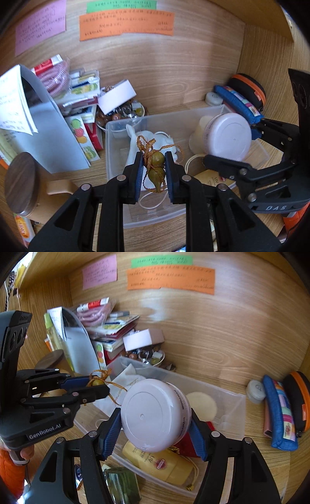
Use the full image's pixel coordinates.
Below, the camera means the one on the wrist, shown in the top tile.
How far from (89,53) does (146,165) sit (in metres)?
0.238

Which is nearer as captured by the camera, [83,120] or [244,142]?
[244,142]

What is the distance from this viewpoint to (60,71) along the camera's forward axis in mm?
123

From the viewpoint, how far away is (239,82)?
1.048 feet

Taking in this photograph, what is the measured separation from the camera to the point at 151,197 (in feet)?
0.550

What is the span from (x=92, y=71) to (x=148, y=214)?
0.277 meters

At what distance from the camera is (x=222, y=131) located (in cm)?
10.9

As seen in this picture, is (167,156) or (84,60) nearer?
(167,156)

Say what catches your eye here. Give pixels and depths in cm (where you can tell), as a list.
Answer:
- wooden-lidded mug (21, 186)
- clear plastic bin (124, 132)
- white pouch (134, 143)
- small green-brown gourd charm (156, 171): 10.2 cm

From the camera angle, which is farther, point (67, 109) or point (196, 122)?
point (196, 122)

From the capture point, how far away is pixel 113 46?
0.652 feet

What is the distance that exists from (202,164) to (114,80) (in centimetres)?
26.2

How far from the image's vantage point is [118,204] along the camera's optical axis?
53 millimetres

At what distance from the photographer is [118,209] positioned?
0.163 feet

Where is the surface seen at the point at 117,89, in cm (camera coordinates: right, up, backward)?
(-6.6, 6.2, -19.8)

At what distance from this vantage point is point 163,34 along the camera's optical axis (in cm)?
21.6

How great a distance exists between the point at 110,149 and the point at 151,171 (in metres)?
0.079

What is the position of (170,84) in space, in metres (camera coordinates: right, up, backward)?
(0.043, 0.112, -0.317)
